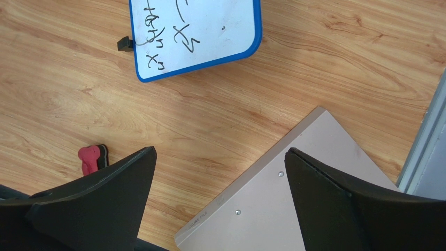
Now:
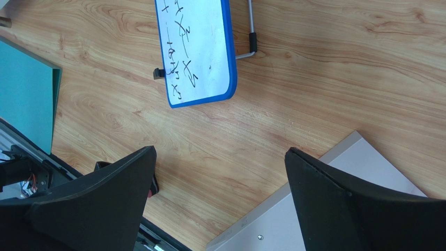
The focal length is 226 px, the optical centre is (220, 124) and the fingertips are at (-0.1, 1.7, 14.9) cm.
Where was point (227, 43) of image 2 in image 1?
[254, 2]
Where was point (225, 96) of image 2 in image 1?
[244, 55]
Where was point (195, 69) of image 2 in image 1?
[196, 33]
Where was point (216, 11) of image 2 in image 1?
out of view
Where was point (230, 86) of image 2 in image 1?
[254, 43]
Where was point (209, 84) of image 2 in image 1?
[219, 46]
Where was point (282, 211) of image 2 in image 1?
[260, 182]
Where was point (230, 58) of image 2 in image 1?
[258, 15]
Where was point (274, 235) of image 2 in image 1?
[253, 207]
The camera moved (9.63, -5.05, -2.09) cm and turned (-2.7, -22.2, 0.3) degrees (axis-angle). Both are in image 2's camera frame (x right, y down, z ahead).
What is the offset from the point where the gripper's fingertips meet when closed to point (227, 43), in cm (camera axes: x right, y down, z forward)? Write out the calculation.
Same point in image 1: (254, 2)
Lens distortion: small
Without the rotation = (254, 2) rotated by (2.7, 22.2, -0.3) degrees = (356, -33)
Disparity in x = 356 - 227 = 129 px
Pixels from centre = 356 - 220 = 136 px
Depth = (focal length * move right - pixels from centre * move ahead) / disparity = (226 * 9.63 - 136 * (-2.09)) / 129 = (2176.38 - (-284.24)) / 129 = 2460.62 / 129 = 19.1 cm
Right of the camera = (x - centre x) * depth / focal length = (227 - 220) * 19.1 / 226 = 0.6 cm
Down from the camera = (y - centre y) * depth / focal length = (43 - 124) * 19.1 / 226 = -6.8 cm
Offset = (right, down, depth) - fingertips = (0.6, -6.8, 19.1) - (-0.1, 1.7, 14.9) = (0.7, -8.5, 4.2) cm
Between the fingers? no
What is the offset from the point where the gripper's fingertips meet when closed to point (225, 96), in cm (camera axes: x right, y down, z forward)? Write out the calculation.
Same point in image 1: (244, 55)
Lens distortion: small
Without the rotation = (244, 55) rotated by (2.7, 22.2, -0.3) degrees = (342, 33)
Disparity in x = 342 - 225 = 117 px
Pixels from centre = 342 - 220 = 122 px
Depth = (focal length * move right - pixels from centre * move ahead) / disparity = (226 * 9.63 - 122 * (-2.09)) / 117 = (2176.38 - (-254.98)) / 117 = 2431.36 / 117 = 20.8 cm
Right of the camera = (x - centre x) * depth / focal length = (225 - 220) * 20.8 / 226 = 0.5 cm
Down from the camera = (y - centre y) * depth / focal length = (96 - 124) * 20.8 / 226 = -2.6 cm
Offset = (right, down, depth) - fingertips = (0.5, -2.6, 20.8) - (-0.1, 1.7, 14.9) = (0.6, -4.3, 5.9) cm
Between the fingers? no
